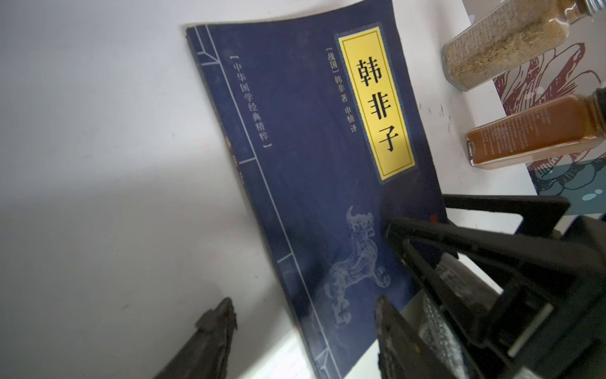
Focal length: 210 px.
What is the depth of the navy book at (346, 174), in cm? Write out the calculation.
Actual size ~ 18.4 cm
Edges: (288, 19), (396, 307)
Apparent size = sqrt((396 - 288)**2 + (307 - 19)**2) = 308 px
Depth = focal length * actual size / apparent size = 210 * 18.4 / 308 = 12.5 cm
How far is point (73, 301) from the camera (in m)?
0.075
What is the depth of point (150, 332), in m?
0.084
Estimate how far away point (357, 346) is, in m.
0.125
